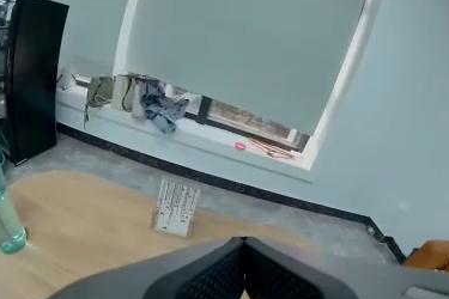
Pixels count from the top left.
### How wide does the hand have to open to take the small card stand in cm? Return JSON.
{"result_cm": 9.6}

